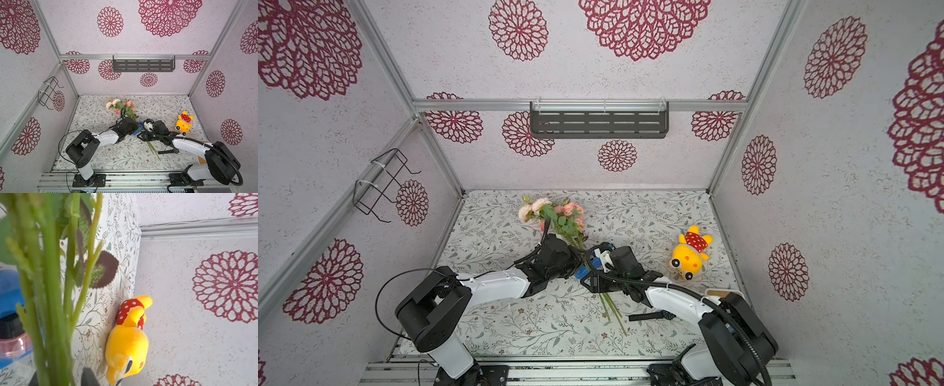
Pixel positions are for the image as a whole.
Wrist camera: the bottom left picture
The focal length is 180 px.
Q: Pixel (130, 383) is how far from the camera?
A: about 639 millimetres
Q: Tell me if pixel (110, 201) is nearer to the camera than 200 millimetres.
A: nope
Q: What is the depth value of the roll @ (7, 342)?
A: about 103 millimetres
Q: Say whether pixel (229, 317) sits closer to the lens than pixel (144, 338) does.
A: nope
